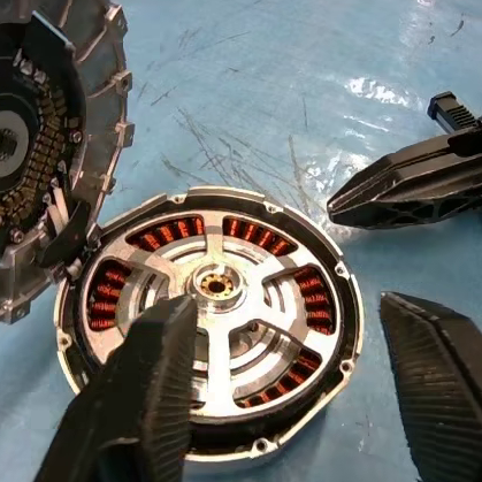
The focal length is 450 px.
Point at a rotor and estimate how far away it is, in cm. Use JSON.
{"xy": [217, 321], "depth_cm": 14.2}
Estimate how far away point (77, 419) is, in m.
0.067
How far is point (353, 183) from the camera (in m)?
0.188
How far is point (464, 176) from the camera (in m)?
0.177
